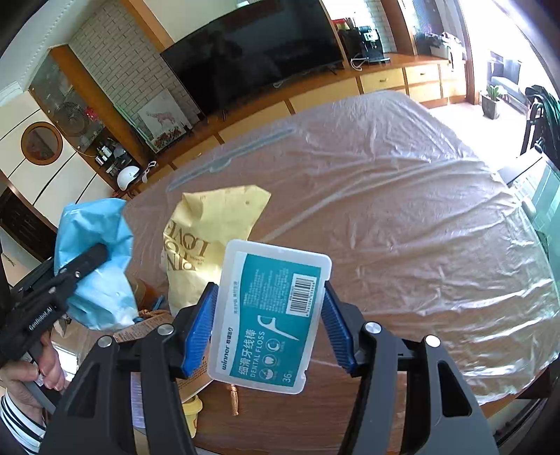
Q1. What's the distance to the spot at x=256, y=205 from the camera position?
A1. 7.0 in.

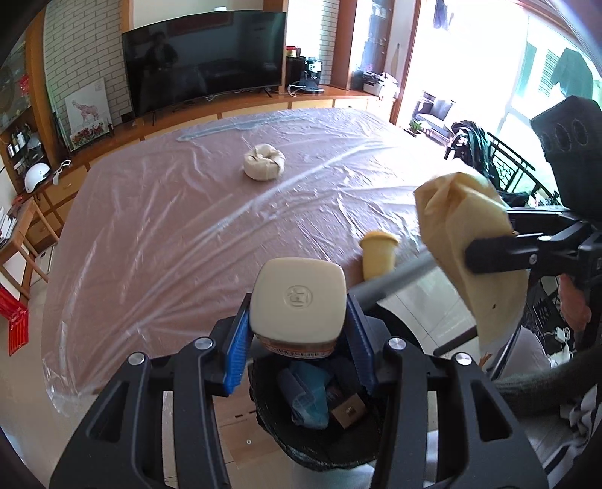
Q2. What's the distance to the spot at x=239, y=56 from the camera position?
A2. 49.4 in.

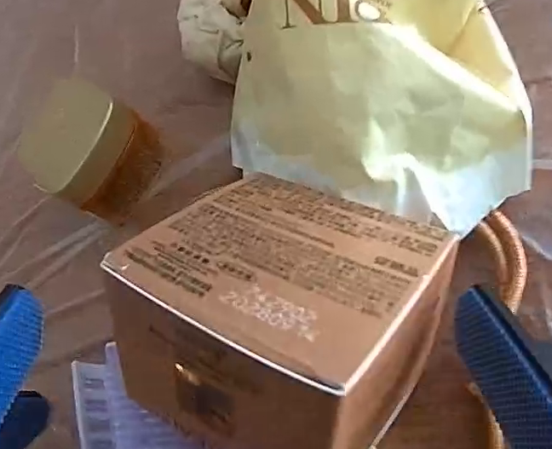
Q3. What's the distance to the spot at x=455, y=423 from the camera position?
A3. 5.0 in.

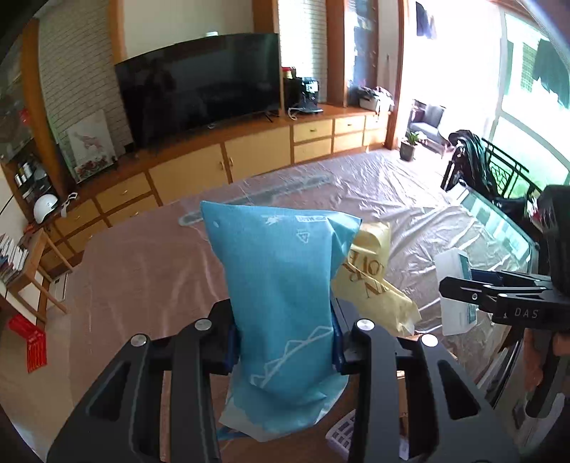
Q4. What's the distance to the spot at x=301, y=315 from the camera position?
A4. 2.9 in.

